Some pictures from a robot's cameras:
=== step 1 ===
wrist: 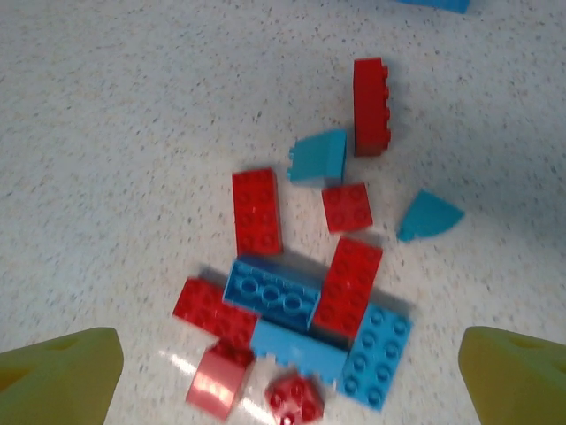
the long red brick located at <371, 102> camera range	24.2 cm.
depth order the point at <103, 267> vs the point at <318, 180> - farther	The point at <103, 267>.
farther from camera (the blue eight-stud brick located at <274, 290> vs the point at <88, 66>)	The point at <88, 66>.
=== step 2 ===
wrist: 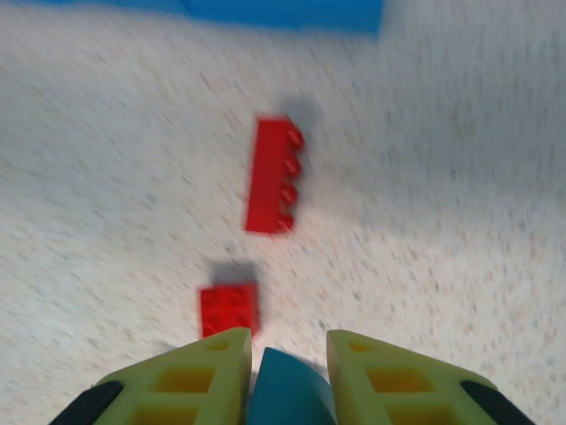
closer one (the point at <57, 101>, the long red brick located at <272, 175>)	The long red brick located at <272, 175>.
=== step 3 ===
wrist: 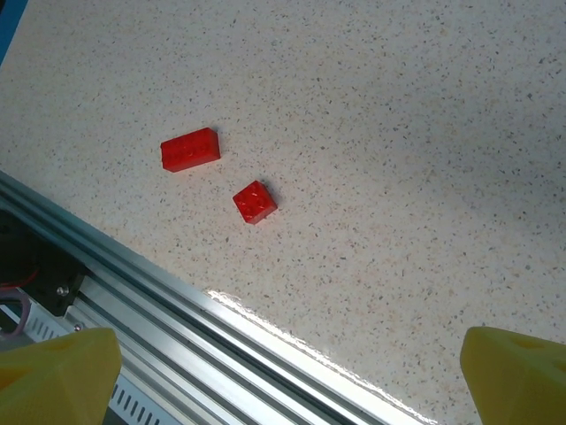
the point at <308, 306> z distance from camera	33.0 cm.
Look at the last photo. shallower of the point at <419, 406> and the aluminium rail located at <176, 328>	The point at <419, 406>.
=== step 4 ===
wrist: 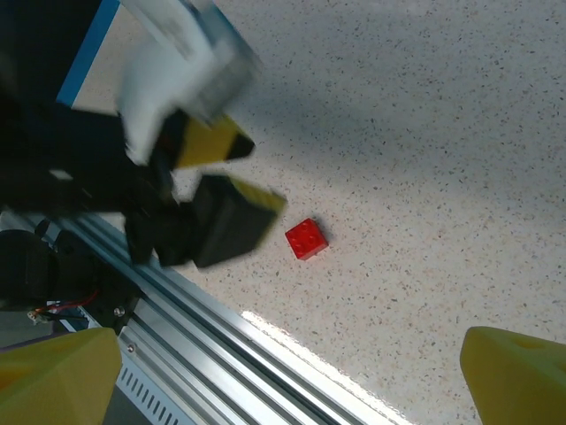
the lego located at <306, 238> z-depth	35.1 cm.
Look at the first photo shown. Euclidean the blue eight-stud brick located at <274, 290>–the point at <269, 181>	7.9 cm.
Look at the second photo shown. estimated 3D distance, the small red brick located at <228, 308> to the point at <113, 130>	14.7 cm.
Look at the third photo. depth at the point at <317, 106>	35.4 cm.
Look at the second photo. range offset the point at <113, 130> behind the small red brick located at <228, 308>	4.2 cm.
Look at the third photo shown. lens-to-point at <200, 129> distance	39.9 cm.
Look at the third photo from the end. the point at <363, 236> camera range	20.3 cm.
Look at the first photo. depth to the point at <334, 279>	24.0 cm.
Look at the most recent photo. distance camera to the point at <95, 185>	17.1 cm.
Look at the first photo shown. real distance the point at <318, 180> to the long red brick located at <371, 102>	6.6 cm.
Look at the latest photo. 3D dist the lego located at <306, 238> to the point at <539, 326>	20.7 cm.
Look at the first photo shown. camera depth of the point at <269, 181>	25.8 cm.
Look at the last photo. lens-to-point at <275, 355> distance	36.3 cm.
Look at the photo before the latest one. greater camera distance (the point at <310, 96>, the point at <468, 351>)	The point at <310, 96>.
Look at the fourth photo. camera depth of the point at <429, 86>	34.7 cm.
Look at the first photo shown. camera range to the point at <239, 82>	29.5 cm.
